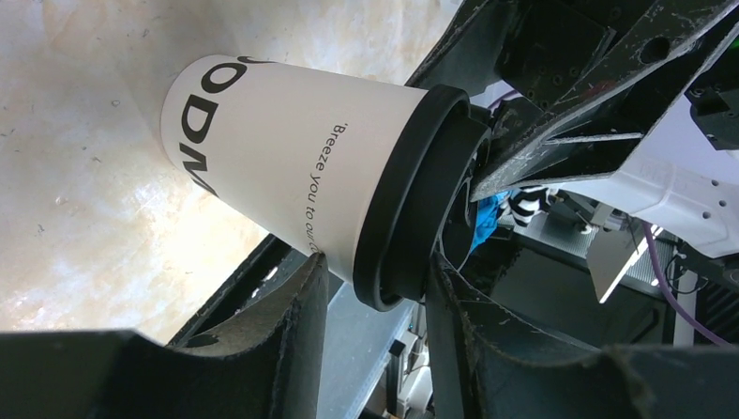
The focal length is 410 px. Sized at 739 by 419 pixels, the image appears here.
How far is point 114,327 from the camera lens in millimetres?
193

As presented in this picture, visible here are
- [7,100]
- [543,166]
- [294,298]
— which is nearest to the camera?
[294,298]

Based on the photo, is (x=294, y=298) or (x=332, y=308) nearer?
(x=294, y=298)

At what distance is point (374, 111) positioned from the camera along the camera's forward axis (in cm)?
12.9

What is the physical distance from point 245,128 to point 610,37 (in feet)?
0.522

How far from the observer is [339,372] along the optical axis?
543 millimetres

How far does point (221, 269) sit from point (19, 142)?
0.442 feet

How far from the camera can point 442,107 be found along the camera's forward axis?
124 millimetres

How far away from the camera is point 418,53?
39.4cm

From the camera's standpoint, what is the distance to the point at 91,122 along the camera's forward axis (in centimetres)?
14.8

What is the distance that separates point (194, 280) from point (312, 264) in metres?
0.133

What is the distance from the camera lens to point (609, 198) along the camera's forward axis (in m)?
0.413

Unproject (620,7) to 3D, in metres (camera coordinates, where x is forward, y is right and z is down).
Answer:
(0.166, 0.105, -0.085)

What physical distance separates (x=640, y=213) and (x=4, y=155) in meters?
0.484

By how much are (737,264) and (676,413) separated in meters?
0.490

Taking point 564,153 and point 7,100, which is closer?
point 7,100

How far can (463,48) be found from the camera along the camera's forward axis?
18.5 cm

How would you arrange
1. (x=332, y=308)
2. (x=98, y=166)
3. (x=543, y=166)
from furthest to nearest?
(x=332, y=308) → (x=543, y=166) → (x=98, y=166)

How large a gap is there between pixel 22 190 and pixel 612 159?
235mm

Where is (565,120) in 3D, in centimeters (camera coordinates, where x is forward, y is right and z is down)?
(15.1, 7.4, -3.3)

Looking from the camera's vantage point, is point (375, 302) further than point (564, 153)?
No

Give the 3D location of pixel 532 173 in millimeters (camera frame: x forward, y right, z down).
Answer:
(178, 72, -16)

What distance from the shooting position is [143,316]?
206 millimetres
